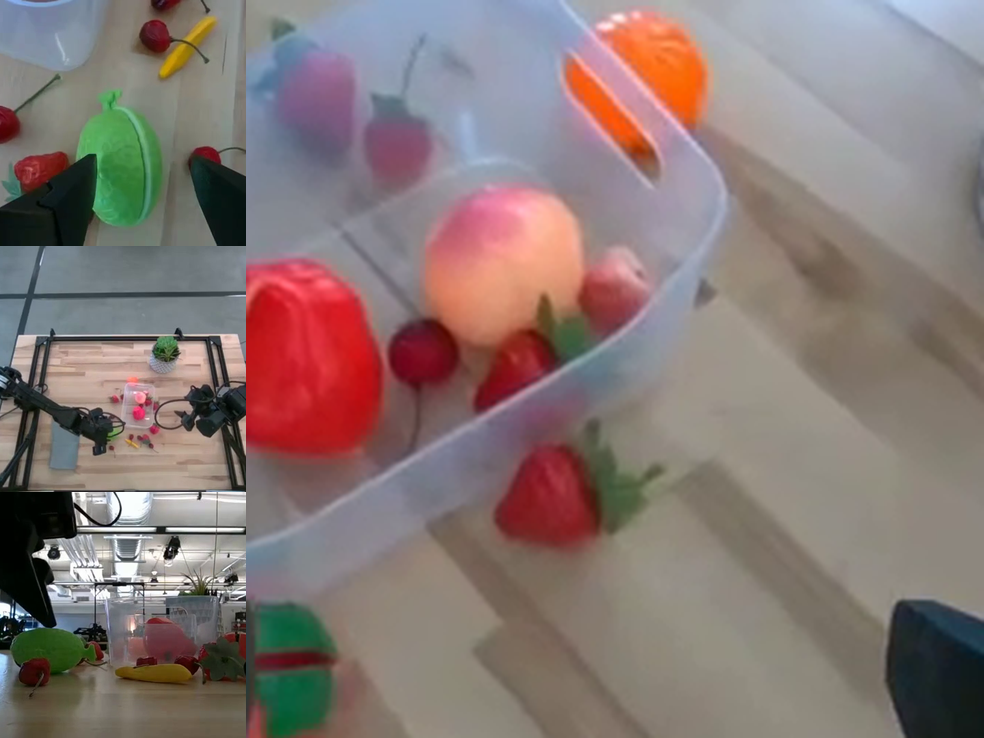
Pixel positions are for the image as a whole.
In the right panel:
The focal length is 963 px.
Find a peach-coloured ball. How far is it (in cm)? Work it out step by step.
Pixel: (500, 248)
Edges: (503, 187), (503, 342)
Apparent span = 342 - 187 = 155 px
True span ≈ 5.0 cm
Distance from the camera = focal length · true span / apparent span = 963 · 5.0 / 155 = 31.1 cm
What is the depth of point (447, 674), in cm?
29.6
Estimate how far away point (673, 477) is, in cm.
31.4
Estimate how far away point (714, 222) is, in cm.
25.1
